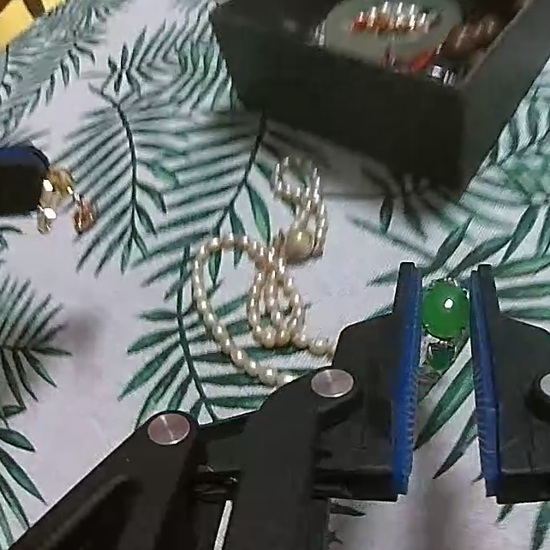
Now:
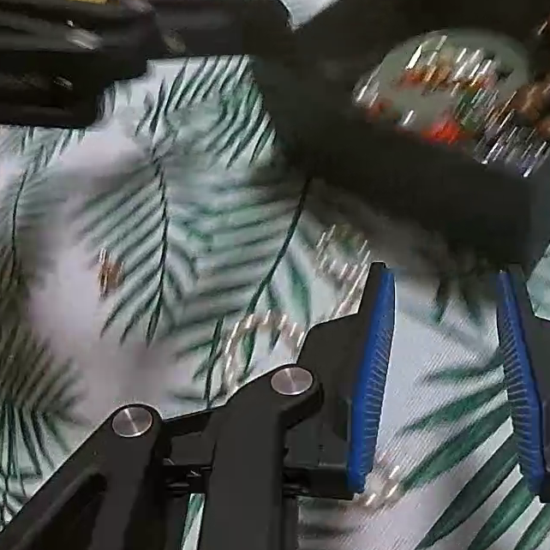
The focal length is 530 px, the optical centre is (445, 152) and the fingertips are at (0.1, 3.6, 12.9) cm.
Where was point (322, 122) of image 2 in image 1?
[275, 67]
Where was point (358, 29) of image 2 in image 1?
out of view
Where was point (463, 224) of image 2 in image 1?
[403, 150]
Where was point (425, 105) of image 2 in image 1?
[368, 48]
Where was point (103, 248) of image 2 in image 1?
[76, 194]
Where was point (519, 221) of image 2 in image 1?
[453, 144]
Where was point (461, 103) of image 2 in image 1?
[399, 45]
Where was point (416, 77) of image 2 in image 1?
[360, 25]
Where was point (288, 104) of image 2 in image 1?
[244, 53]
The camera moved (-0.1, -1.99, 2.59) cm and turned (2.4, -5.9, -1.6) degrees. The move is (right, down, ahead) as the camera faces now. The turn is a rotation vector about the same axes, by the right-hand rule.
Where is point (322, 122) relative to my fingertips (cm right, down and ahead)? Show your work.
In image 1: (275, 67)
Lens distortion: too large to triangulate
Depth by eye: about 19.1 cm
Right of the camera = (x - centre x) * depth / focal length = (322 - 445) * 19.1 / 530 = -4.4 cm
Down from the camera = (y - centre y) * depth / focal length = (122 - 152) * 19.1 / 530 = -1.1 cm
From the fingertips = (right, down, depth) - fingertips = (-4.4, -1.1, 19.1) - (0.1, 3.6, 12.9) = (-4.5, -4.7, 6.2) cm
Between the fingers? no
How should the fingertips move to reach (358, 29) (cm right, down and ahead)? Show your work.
In image 1: out of view, so can't triangulate
Depth by eye: about 25.1 cm
Right of the camera: about -4.2 cm
Down from the camera: about -6.0 cm
From the fingertips = (right, down, depth) - fingertips = (-4.2, -6.0, 25.1) - (0.1, 3.6, 12.9) = (-4.3, -9.6, 12.2) cm
Between the fingers? no
